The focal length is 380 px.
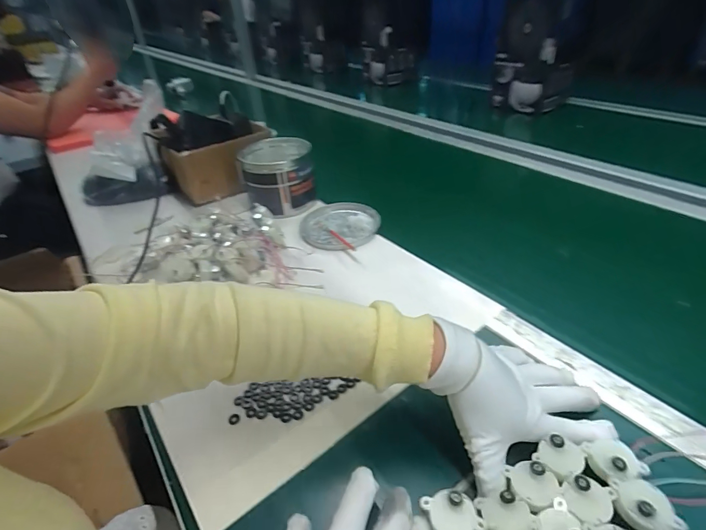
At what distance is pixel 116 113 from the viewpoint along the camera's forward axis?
3.981 feet

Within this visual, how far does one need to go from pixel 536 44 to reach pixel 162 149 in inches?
38.51

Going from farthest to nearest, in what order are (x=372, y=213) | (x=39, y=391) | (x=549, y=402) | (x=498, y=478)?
1. (x=372, y=213)
2. (x=549, y=402)
3. (x=498, y=478)
4. (x=39, y=391)

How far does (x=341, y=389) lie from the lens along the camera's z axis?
38.9 cm

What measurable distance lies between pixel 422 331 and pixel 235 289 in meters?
0.153

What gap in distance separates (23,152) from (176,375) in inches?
56.05

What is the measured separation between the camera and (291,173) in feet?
2.102

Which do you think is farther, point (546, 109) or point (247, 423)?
point (546, 109)

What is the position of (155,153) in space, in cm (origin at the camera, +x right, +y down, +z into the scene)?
(-36.7, -20.8, 71.5)

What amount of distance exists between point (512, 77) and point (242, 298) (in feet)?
3.645

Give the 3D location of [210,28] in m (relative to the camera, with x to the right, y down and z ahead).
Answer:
(-0.783, -1.299, 2.112)

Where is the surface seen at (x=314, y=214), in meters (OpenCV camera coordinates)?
(-0.068, -0.088, 0.679)

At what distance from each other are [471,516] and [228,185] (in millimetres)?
652

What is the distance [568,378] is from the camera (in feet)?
1.197

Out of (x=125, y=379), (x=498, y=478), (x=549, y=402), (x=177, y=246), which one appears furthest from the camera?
(x=177, y=246)

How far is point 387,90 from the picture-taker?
151.4 cm

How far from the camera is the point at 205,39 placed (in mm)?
2213

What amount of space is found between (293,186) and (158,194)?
0.964ft

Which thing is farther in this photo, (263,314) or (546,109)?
(546,109)

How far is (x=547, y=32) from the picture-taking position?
3.302ft

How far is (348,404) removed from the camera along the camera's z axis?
376mm

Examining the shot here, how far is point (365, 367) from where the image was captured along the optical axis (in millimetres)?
293

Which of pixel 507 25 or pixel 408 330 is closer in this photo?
pixel 408 330
